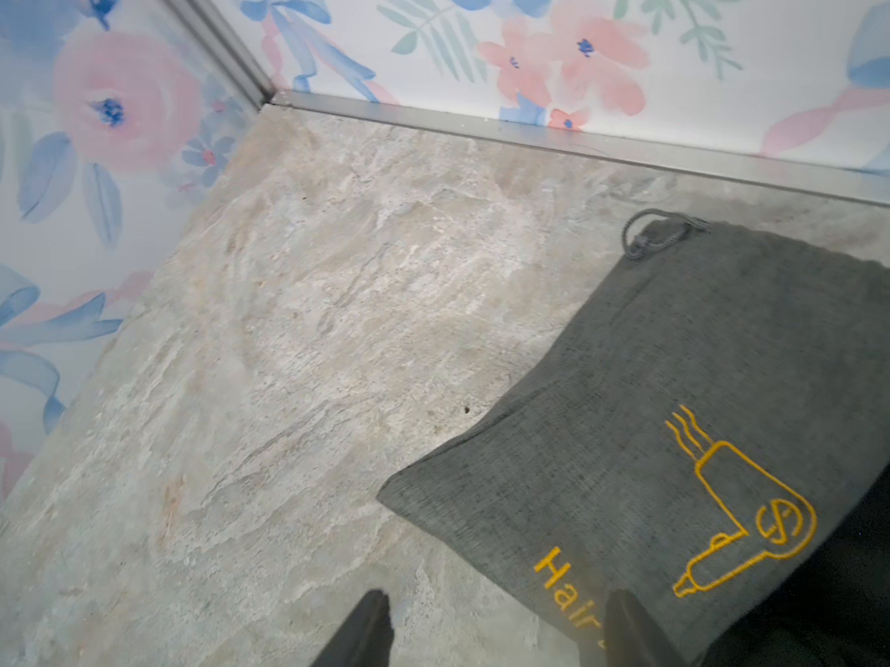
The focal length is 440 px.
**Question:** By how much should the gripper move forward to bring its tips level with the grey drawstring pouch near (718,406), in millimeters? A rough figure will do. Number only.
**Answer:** 114

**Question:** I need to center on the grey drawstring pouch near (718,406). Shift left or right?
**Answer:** right

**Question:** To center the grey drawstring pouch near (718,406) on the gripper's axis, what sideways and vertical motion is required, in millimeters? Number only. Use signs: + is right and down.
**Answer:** 101, 21

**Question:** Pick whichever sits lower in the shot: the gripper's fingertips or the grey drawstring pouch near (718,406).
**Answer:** the gripper's fingertips

